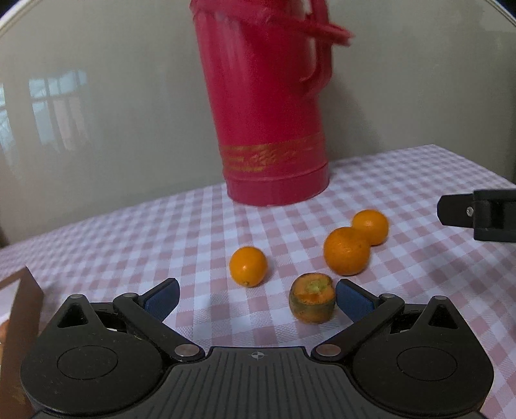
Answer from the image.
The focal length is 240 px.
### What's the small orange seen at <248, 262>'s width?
About 1.2 in

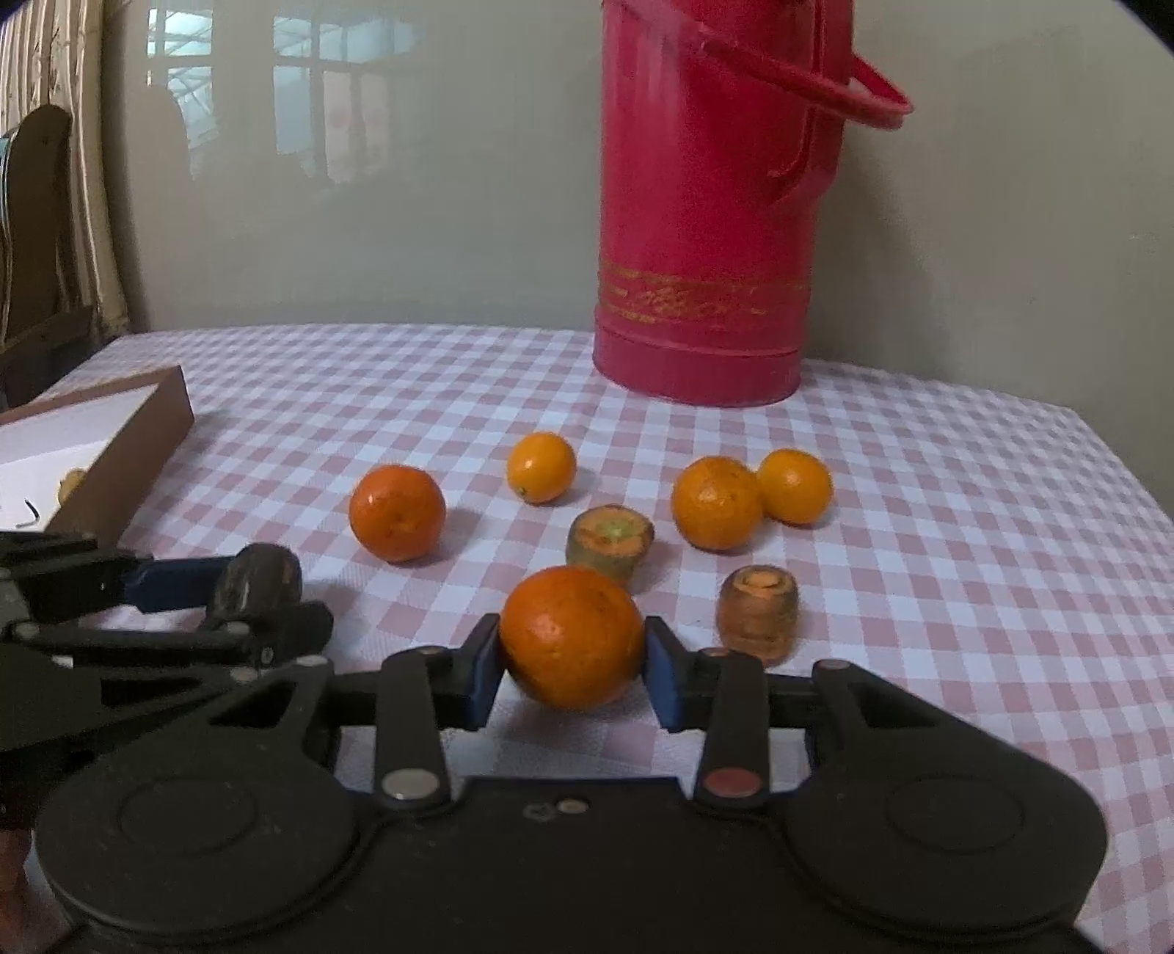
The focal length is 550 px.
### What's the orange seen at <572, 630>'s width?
About 1.3 in

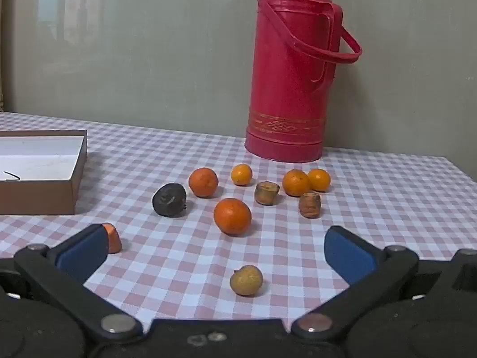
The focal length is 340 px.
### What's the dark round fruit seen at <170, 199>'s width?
About 1.6 in

